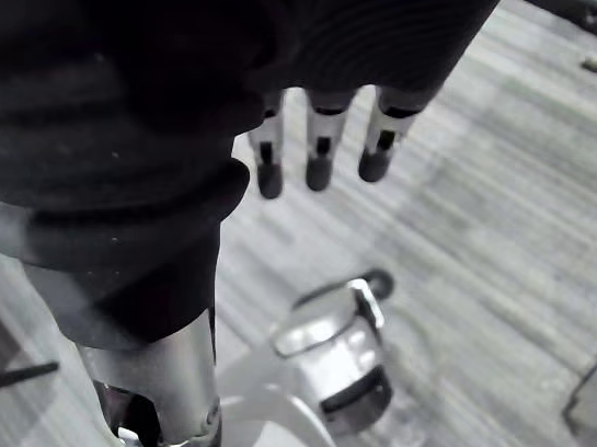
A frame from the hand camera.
Is the surface at (218,170) at less than 22 centimetres from the camera?
A. Yes B. No
Answer: A
The surface at (433,130) — depth?
A. 33.9 centimetres B. 64.4 centimetres
Answer: B
Is the surface at (310,267) farther from the camera than the surface at (137,377), or is it the other way around?
A. the surface at (310,267) B. the surface at (137,377)
Answer: A
Tell me the distance from the viewpoint to the surface at (314,232).
A. 65.9 centimetres B. 134.6 centimetres
Answer: A
Report the depth value at the surface at (447,215).
A. 267.4 centimetres B. 61.4 centimetres C. 128.2 centimetres
Answer: B
the depth at the surface at (589,248)?
A. 26.6 centimetres B. 116.3 centimetres C. 55.6 centimetres
Answer: C
How far from the surface at (310,267) is the surface at (218,170)?
A. 99.8 centimetres B. 176.9 centimetres C. 56.3 centimetres
Answer: C
